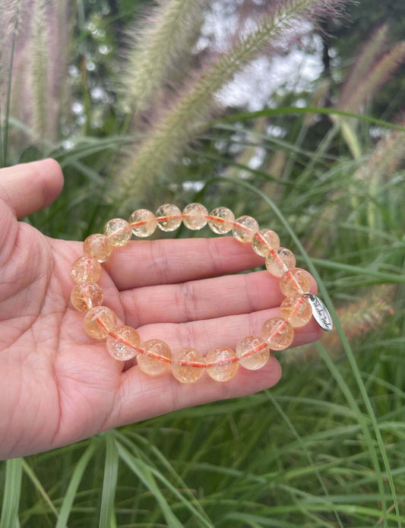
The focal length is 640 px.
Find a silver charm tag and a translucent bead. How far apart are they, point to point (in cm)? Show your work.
Silver charm tag: at (320, 312), depth ≈ 18.4 cm
Translucent bead: at (190, 368), depth ≈ 18.1 cm
Offset across the image ≈ 4.1 cm
Depth offset = 18.4 - 18.1 = 0.3 cm
Straight-line distance = √(offset across the image² + depth offset²) = √(4.1² + 0.3²) = 4.1 cm
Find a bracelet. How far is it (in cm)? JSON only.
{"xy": [191, 356], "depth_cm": 18.3}
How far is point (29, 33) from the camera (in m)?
0.202
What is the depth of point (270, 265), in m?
0.203
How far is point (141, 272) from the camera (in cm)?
20.4
